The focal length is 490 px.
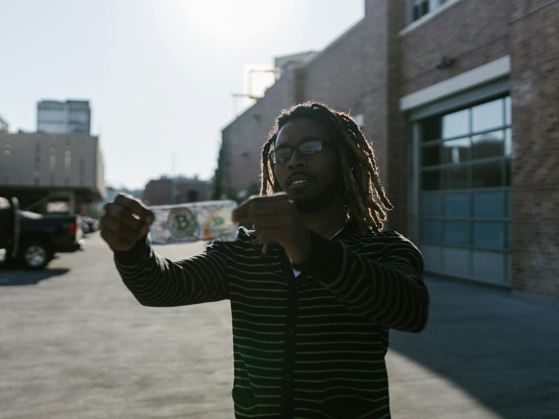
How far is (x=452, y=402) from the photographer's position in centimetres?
431

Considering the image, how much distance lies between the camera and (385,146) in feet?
45.4

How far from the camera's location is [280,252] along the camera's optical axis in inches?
67.1

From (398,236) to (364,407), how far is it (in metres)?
0.58

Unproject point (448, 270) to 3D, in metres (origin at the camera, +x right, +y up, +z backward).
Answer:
(4.29, -1.55, -12.55)

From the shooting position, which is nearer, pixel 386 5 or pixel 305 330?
pixel 305 330

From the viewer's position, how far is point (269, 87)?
102 feet

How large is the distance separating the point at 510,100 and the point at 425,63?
3019 millimetres

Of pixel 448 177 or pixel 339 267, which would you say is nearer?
pixel 339 267

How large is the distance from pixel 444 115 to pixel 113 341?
9.84m

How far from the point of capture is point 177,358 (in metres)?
5.58

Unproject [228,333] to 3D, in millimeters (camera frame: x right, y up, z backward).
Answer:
(-714, -1736, -6823)

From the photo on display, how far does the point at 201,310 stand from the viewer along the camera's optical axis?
28.3 feet

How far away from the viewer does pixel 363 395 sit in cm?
156

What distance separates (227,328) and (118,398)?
9.66ft

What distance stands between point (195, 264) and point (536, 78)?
886cm

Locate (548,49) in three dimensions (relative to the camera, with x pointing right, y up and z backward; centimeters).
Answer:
(461, 274, -851)

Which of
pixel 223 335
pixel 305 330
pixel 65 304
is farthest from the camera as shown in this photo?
pixel 65 304

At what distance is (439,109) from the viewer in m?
12.3

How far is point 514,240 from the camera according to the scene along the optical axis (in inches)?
367

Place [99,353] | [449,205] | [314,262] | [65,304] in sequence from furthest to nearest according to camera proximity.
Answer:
[449,205] → [65,304] → [99,353] → [314,262]

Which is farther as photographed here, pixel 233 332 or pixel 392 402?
pixel 392 402

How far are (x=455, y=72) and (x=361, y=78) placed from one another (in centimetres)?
443
